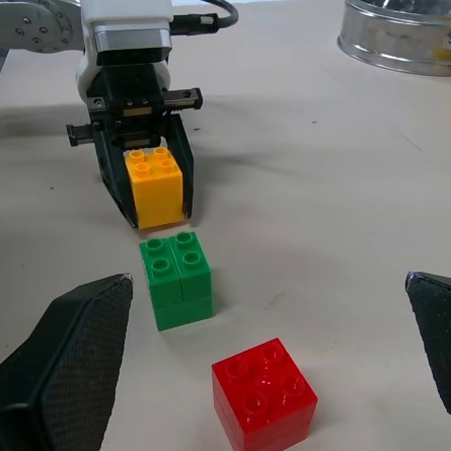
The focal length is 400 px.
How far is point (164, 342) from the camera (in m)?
0.201
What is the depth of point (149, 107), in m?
0.257
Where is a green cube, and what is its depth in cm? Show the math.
Pixel: (161, 269)
Edge pixels: (155, 238), (169, 307)
Size in pixels = √((169 − 155)² + (307 − 238)²) = 70 px
Actual size ≈ 3.4 cm
Depth = focal length × actual size ÷ size in pixels = 400 × 3.4 ÷ 70 = 19.4 cm
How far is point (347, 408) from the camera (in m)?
0.172
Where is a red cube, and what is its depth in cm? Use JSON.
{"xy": [265, 400], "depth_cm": 13.9}
